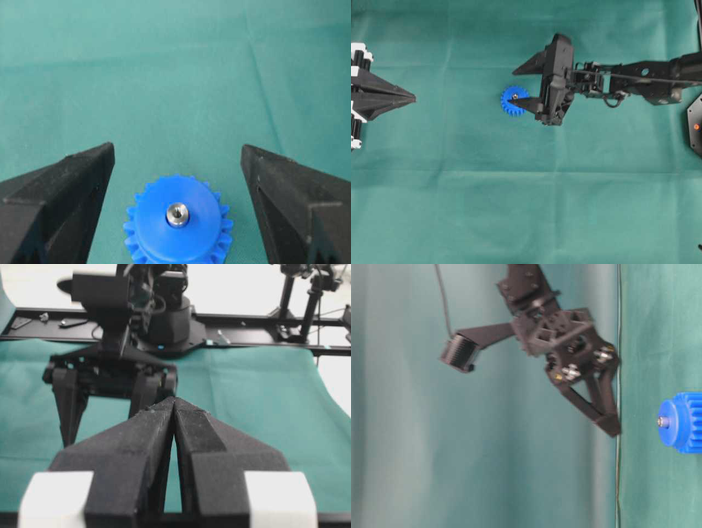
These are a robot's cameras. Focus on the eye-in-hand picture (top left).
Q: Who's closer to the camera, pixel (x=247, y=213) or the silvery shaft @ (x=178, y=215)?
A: the silvery shaft @ (x=178, y=215)
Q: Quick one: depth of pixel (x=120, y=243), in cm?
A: ~26 centimetres
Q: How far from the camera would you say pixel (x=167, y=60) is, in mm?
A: ~331 millimetres
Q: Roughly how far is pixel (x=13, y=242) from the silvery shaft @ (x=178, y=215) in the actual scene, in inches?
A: ~6 inches
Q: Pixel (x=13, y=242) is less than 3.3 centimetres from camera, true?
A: no
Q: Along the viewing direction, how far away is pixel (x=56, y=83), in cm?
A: ~32 centimetres
